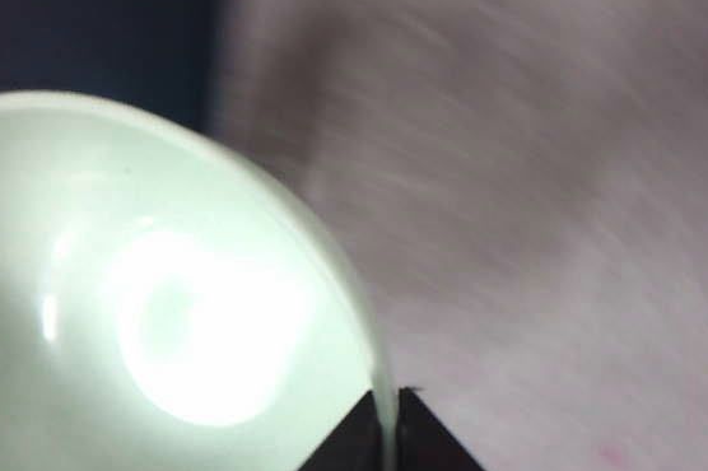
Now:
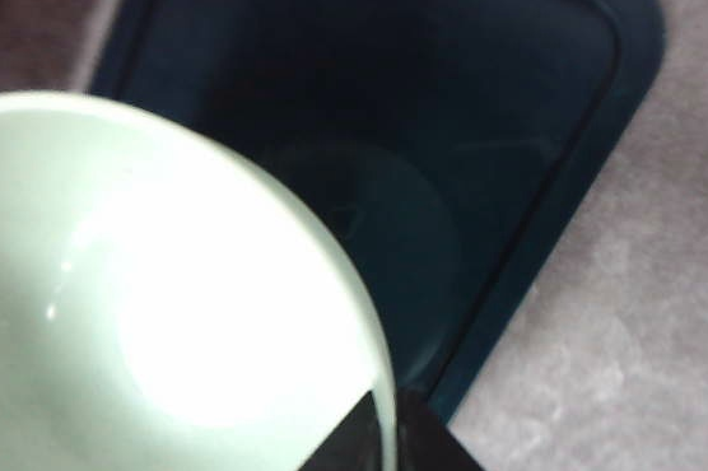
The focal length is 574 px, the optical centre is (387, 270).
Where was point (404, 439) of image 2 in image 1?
on the gripper
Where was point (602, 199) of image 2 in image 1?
[257, 31]
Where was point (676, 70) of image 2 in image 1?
out of view
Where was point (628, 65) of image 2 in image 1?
out of view
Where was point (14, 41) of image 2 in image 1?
out of view
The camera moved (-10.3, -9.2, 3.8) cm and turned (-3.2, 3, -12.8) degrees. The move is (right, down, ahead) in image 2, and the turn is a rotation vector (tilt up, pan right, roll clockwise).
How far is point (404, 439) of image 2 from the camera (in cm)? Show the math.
Same point in image 1: it moves with the camera, so can't triangulate
Depth ≈ 10.2 cm
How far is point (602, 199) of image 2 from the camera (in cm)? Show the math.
Same point in image 1: (257, 31)
Lens distortion: small
Corrected for the turn = (257, 31) rotated by (3.2, -3, 12.8) degrees = (284, -38)
Disparity in x = 284 - 602 = -318 px
Pixels from centre = 284 - 387 = -103 px
Depth = (focal length × move right - pixels from centre × move ahead) / disparity = (574 × (-10.3) - (-103) × 3.8) / (-318) = (-5912.2 - (-391.4)) / (-318) = -5520.8 / (-318) = 17.4 cm
